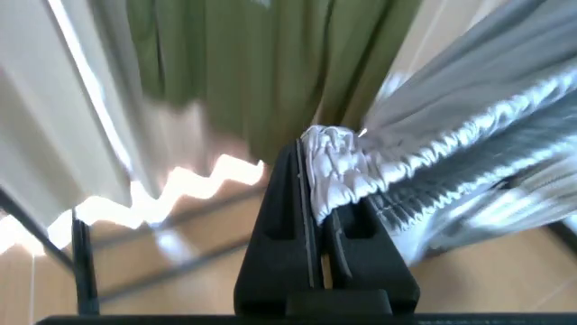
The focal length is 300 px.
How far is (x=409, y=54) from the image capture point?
1.041 meters

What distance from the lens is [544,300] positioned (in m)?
0.947

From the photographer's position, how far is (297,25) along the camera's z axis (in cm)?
40.5

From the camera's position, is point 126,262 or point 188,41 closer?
point 188,41

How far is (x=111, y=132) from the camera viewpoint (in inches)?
28.15

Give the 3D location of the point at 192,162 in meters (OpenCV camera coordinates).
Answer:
(-0.302, 0.000, 0.960)

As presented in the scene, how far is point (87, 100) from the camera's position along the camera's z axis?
2.081 feet

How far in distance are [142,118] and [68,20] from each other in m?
0.281

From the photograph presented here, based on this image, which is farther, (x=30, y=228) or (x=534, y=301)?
(x=534, y=301)

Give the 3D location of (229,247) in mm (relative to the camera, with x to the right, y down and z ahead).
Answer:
(-180, 272, 944)

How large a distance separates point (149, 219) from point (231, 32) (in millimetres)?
719

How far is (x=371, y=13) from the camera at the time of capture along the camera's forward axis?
34.5 centimetres

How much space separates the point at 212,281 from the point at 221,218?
8.04 inches

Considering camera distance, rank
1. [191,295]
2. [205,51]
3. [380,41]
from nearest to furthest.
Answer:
[380,41] < [205,51] < [191,295]

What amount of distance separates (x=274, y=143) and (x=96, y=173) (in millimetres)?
546

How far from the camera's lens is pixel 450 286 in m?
0.933

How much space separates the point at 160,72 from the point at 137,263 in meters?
0.576

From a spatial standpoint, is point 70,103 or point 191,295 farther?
point 191,295

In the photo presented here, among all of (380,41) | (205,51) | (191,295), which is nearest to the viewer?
(380,41)

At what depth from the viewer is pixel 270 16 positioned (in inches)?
16.80

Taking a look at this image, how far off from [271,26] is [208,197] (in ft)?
2.405

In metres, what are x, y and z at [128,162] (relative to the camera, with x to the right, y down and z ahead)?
(-0.428, 0.002, 0.806)

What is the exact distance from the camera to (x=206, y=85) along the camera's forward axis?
60.3cm
